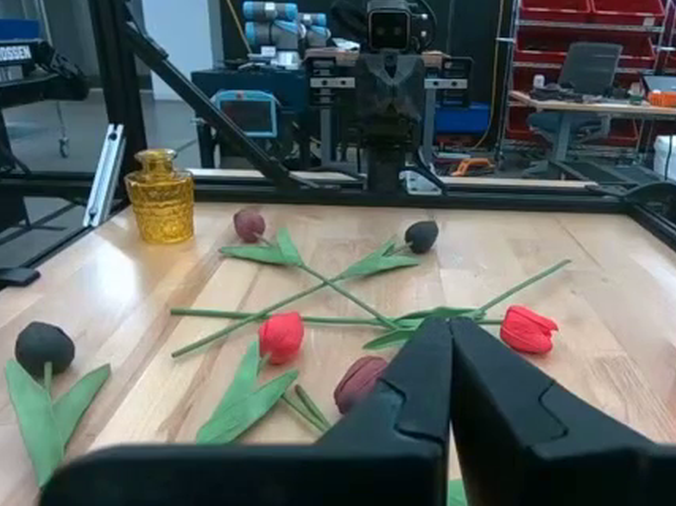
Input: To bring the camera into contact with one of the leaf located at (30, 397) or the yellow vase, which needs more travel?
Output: the yellow vase
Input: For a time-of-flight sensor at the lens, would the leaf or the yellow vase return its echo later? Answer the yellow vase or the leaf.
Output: the yellow vase
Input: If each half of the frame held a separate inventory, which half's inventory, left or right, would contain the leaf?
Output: left
